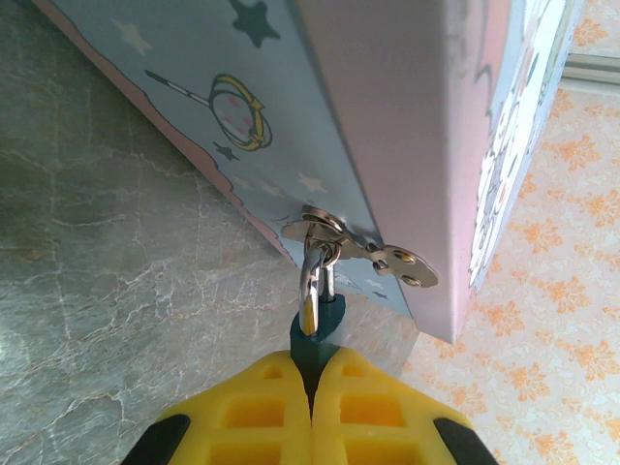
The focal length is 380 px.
Along the optical axis, what's the offset from the surface at (173, 250) to the surface at (438, 342)? Reply in plain English. Answer: My estimate is 20.0 in.
Identify whichever of the surface at (240, 200) and the tiny teal padlock at (326, 321) lies farther from the camera. Reply in plain English. Answer: Probably the surface at (240, 200).
Distance of the surface at (67, 177) from the lens? Reply in plain English. Answer: Somewhere near 3.5 in.
How far is the surface at (96, 141) from where the picture was taken? Reply in plain English. Answer: It's roughly 3.6 in from the lens.
camera to the surface at (188, 115) distance pls
Reply in plain English. Answer: The depth is 3.0 in.
Please tell me the depth of the surface at (192, 247) as seen from the camera. Reply in plain English. Answer: That's 5.2 in.
how far away is the surface at (173, 250) from the tiny teal padlock at (326, 321)
Reply in plain English. Answer: 2.5 in
